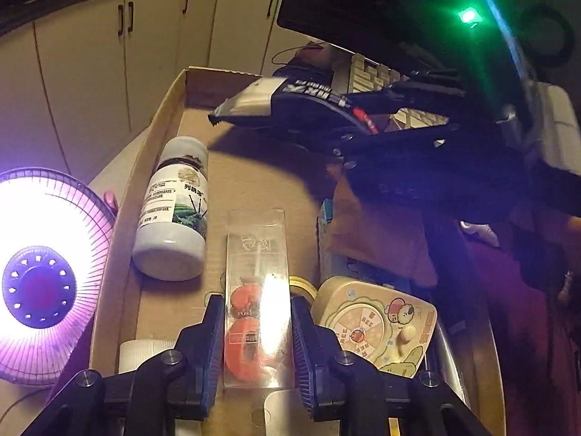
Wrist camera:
the white bottle located at (168, 249) width (millimeters): 31
